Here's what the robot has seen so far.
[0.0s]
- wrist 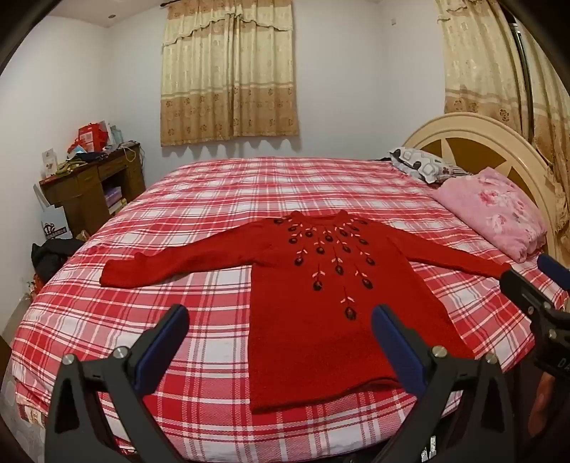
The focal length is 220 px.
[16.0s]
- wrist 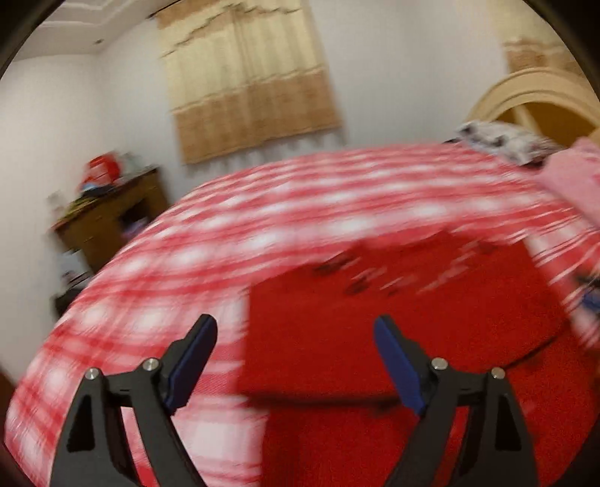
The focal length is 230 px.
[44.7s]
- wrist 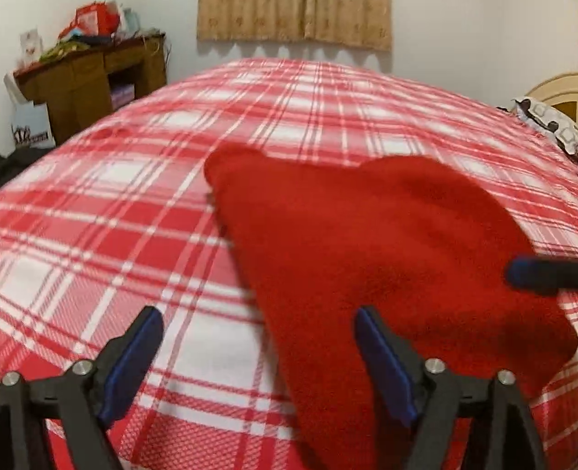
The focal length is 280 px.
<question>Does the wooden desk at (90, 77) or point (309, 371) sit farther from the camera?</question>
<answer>the wooden desk at (90, 77)</answer>
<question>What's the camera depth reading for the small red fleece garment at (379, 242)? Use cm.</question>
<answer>15.5 cm</answer>
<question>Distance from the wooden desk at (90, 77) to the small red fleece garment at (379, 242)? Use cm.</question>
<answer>176.1 cm</answer>
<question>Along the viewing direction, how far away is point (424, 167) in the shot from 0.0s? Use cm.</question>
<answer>103.1 cm</answer>
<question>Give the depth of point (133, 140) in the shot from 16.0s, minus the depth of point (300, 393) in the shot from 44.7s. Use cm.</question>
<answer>173.7 cm</answer>
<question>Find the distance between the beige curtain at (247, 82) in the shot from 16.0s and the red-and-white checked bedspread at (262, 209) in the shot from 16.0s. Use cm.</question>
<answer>166.4 cm</answer>
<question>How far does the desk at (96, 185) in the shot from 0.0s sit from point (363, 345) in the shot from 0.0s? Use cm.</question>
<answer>208.3 cm</answer>
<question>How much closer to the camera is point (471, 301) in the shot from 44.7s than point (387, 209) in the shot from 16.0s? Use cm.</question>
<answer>32.6 cm</answer>
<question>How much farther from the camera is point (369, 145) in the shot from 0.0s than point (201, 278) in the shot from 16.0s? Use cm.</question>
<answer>179.3 cm</answer>
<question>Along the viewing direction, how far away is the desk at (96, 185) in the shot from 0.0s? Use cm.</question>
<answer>133.4 cm</answer>
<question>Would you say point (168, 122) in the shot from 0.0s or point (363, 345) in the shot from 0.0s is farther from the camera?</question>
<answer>point (168, 122) in the shot from 0.0s</answer>
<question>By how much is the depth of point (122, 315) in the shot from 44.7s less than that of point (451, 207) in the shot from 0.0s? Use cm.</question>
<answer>57.5 cm</answer>
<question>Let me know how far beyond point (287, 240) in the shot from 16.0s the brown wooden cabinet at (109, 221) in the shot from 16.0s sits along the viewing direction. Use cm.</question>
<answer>86.2 cm</answer>
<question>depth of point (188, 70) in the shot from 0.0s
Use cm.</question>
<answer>159.5 cm</answer>
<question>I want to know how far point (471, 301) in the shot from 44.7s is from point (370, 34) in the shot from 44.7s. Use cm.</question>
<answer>219.3 cm</answer>
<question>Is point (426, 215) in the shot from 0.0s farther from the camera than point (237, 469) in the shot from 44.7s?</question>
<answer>yes</answer>
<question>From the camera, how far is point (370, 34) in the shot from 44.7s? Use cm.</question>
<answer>162.2 cm</answer>
